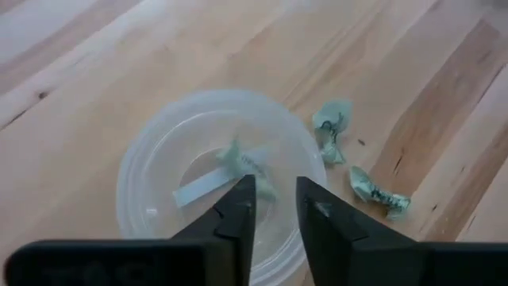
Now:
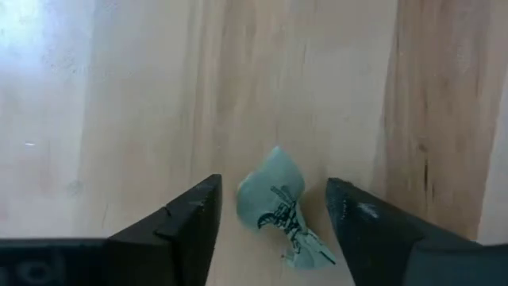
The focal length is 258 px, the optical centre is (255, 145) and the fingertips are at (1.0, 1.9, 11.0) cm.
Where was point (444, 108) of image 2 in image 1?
[419, 141]
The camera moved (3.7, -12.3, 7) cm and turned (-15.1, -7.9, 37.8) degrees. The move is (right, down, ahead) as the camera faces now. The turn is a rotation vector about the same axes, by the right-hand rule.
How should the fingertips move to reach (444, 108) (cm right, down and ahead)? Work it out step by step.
Same point in image 1: (419, 141)
Lens distortion: small
Corrected for the turn = (419, 141) rotated by (15.1, 7.9, -37.8) degrees = (422, -65)
Shift in y = -65 - 108 = -173 px
Pixels from centre = -65 - 145 = -210 px
Depth = (focal length × move down - pixels from centre × move ahead) / shift = (258 × (-12.3) - (-210) × 7) / (-173) = (-3173.4 - (-1470)) / (-173) = -1703.4 / (-173) = 9.8 cm
Right of the camera = (x - centre x) × depth / focal length = (444 - 255) × 9.8 / 258 = 7.2 cm
Down from the camera = (y - centre y) × depth / focal length = (108 - 145) × 9.8 / 258 = -1.4 cm
From the fingertips = (right, down, depth) - fingertips = (7.2, -1.4, 9.8) - (1.0, 1.9, 11.0) = (6.2, -3.3, -1.2) cm
Would closing now pinch that exact spot? no
